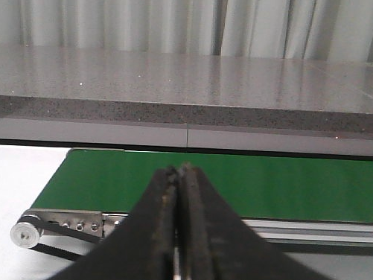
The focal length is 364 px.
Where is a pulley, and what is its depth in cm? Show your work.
Position in the image: (26, 233)
Edges: (10, 230), (39, 240)
Size in the image = √((39 − 10)² + (240 − 230)²) = 31 px
Actual size ≈ 2.8 cm
Depth = focal length × actual size ÷ size in the image = 364 × 2.8 ÷ 31 = 32.9 cm
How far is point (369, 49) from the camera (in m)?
1.280
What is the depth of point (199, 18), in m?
1.267
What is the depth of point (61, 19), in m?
1.266
